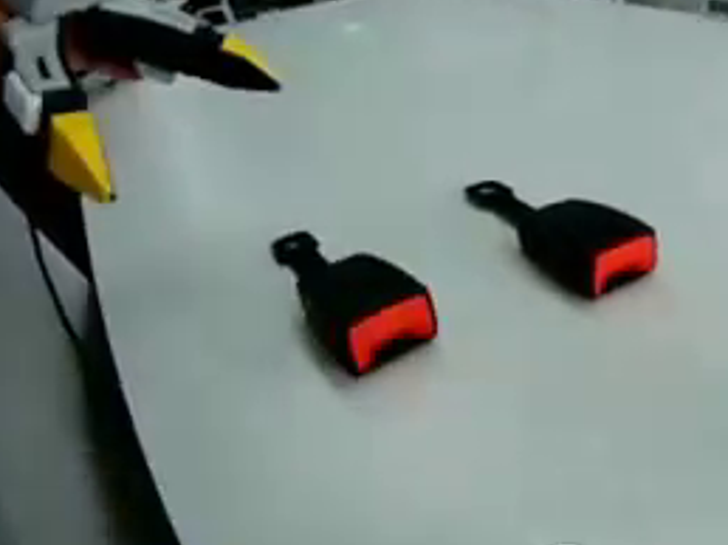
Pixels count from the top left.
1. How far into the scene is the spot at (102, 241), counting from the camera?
The spot at (102, 241) sits about 0.472 meters away.
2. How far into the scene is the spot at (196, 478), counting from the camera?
The spot at (196, 478) sits about 0.244 meters away.
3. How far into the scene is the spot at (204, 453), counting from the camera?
The spot at (204, 453) sits about 0.256 meters away.
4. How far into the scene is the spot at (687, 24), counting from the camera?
The spot at (687, 24) sits about 0.966 meters away.
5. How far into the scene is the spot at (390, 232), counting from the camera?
The spot at (390, 232) sits about 0.392 meters away.
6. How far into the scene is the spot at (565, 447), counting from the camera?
The spot at (565, 447) sits about 0.220 meters away.
